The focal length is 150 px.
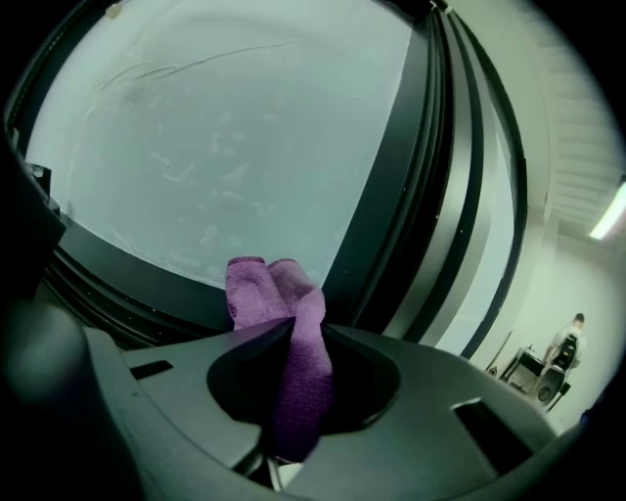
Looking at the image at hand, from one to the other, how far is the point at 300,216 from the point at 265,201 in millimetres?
36

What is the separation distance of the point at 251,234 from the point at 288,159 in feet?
0.25

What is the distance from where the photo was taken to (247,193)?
0.12 m

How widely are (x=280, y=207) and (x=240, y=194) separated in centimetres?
3.8

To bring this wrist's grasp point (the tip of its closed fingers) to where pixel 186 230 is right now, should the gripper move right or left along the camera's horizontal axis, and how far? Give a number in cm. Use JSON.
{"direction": "left", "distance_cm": 11.0}

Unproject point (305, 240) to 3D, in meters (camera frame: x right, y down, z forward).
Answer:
(-0.008, -0.009, 0.148)

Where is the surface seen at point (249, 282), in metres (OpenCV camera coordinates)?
(-0.052, 0.027, 0.113)

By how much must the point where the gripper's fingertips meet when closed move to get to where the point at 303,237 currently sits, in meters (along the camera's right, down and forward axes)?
(-0.003, -0.064, 0.040)

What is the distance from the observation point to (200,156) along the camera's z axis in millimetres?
98

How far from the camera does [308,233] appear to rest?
147 mm

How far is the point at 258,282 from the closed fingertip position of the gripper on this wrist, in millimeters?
46

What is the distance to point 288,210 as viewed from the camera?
135mm

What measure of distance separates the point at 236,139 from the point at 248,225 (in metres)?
0.08

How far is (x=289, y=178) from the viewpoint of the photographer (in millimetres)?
127

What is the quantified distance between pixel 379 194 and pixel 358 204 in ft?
0.09

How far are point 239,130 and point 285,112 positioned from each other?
1.80 inches

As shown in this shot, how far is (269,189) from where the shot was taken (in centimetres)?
12.5

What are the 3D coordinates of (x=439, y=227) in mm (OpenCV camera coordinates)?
(84, -14, 81)

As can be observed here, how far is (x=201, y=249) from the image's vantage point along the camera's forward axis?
11.9 cm

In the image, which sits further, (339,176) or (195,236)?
(339,176)

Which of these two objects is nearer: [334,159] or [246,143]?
[246,143]

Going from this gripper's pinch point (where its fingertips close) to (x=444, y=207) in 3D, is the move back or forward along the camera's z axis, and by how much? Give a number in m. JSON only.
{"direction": "back", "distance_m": 0.029}

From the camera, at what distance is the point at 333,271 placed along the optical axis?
0.16 metres

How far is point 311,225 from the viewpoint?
14.5 centimetres
